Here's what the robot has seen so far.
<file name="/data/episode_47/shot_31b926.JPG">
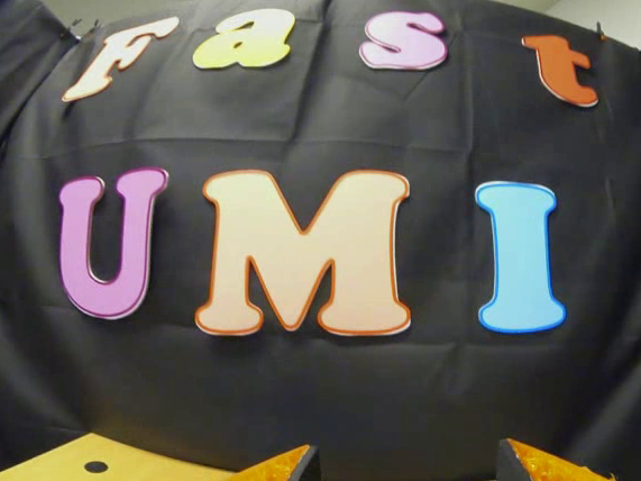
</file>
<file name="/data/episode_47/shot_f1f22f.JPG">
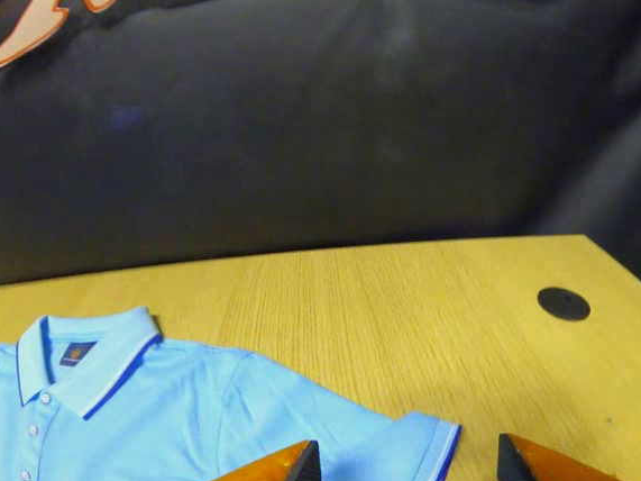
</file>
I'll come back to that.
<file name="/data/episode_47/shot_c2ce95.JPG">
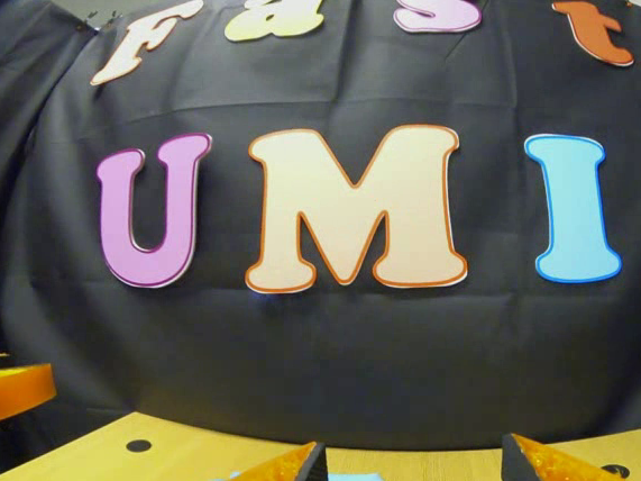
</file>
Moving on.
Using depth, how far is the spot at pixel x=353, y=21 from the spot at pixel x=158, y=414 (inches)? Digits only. 38.9
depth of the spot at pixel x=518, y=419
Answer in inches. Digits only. 18.4
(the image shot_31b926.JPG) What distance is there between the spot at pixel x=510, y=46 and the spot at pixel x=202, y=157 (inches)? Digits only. 30.5
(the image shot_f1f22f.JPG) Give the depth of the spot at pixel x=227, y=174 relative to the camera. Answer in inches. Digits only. 13.2
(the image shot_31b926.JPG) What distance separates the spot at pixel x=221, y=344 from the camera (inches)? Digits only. 21.9
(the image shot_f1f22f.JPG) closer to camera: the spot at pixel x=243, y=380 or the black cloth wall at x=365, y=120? spot at pixel x=243, y=380
